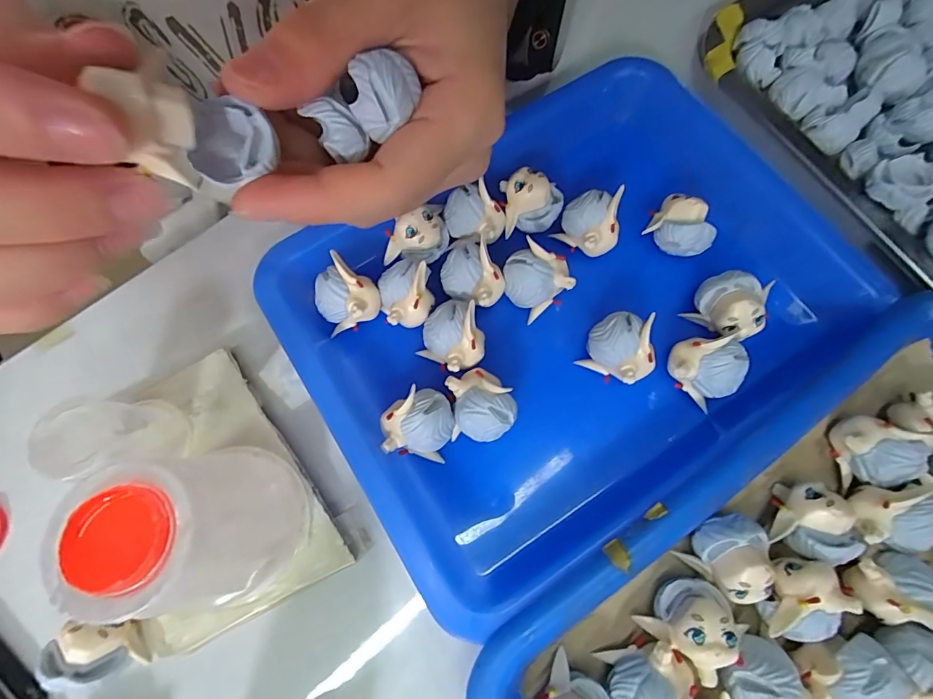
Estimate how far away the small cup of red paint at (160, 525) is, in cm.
14.5
